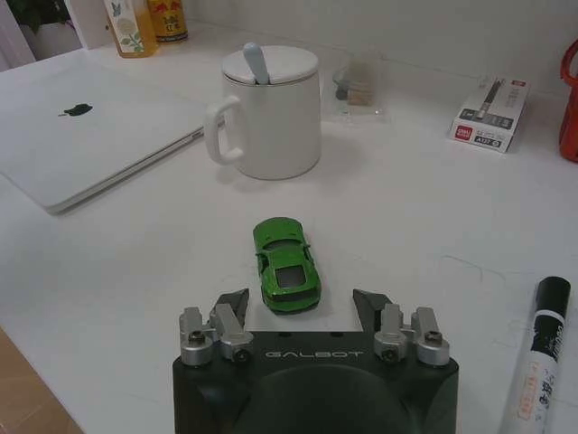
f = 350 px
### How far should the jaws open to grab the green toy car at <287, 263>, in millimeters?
37 millimeters

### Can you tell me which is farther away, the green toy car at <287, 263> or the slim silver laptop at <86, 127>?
The slim silver laptop

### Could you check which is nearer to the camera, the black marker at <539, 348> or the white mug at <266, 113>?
The black marker

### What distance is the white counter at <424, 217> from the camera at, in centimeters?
29.6 centimeters

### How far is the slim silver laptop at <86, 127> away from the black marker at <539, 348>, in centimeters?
46.6 centimeters

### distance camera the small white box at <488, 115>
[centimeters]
37.4 centimeters

